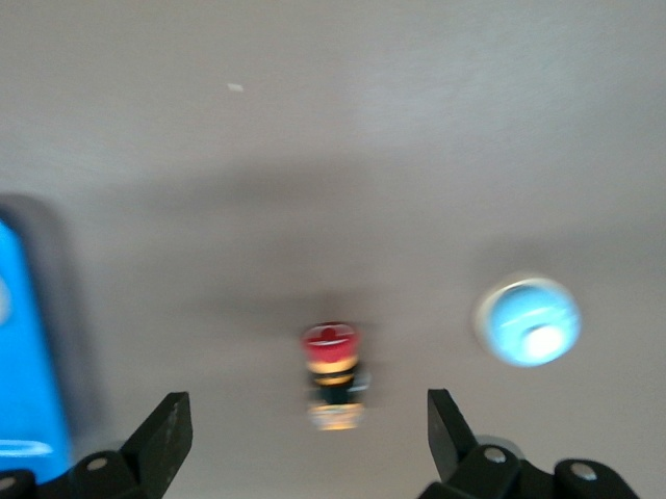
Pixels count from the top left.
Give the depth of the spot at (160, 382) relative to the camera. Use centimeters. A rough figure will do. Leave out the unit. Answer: 34
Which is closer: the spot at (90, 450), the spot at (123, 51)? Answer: spot at (123, 51)
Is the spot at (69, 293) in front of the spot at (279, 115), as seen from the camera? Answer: nope
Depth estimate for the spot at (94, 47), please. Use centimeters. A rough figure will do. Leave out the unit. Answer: 27
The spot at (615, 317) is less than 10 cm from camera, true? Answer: nope
